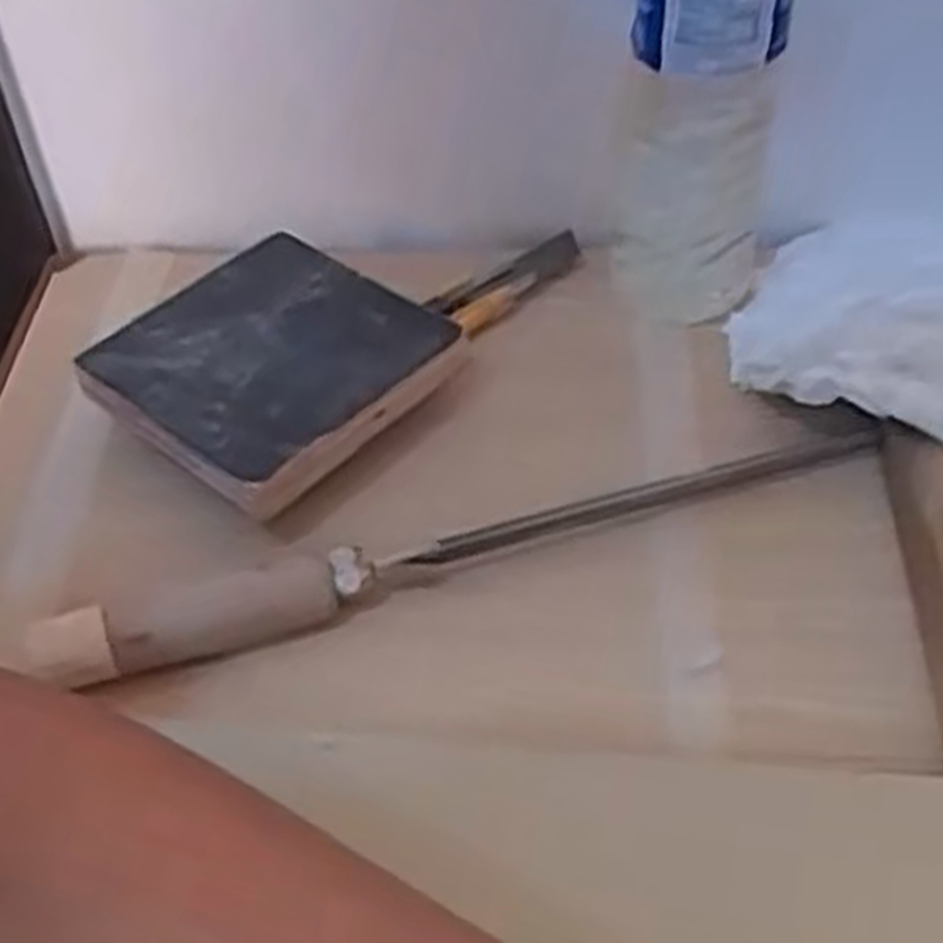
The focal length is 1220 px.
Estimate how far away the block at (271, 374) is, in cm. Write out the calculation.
Edge pixels: (75, 365), (464, 338)
True span ≈ 16.4 cm
Span in pixels = sqrt((464 - 75)^2 + (365 - 338)^2) = 390 px
Depth = focal length * true span / span in pixels = 1220 * 16.4 / 390 = 51.3 cm
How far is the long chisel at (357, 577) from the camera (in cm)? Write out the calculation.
Edge pixels: (23, 650), (877, 441)
True span ≈ 33.4 cm
Span in pixels = sqrt((877 - 23)^2 + (650 - 441)^2) = 879 px
Depth = focal length * true span / span in pixels = 1220 * 33.4 / 879 = 46.4 cm
